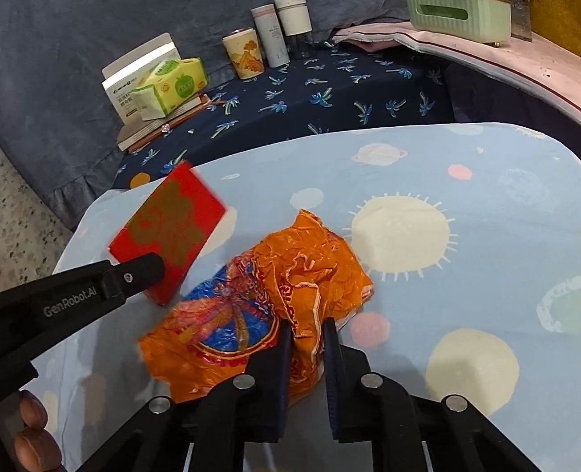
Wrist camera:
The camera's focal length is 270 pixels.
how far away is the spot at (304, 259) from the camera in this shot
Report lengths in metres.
0.132m.
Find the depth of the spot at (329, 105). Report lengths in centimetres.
Roughly 43.4cm.
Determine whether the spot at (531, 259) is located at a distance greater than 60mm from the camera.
yes
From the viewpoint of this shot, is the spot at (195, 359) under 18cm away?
yes
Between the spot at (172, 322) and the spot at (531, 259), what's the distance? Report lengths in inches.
8.3in or so.
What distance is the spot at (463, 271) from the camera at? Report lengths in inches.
It's roughly 4.9in from the lens.
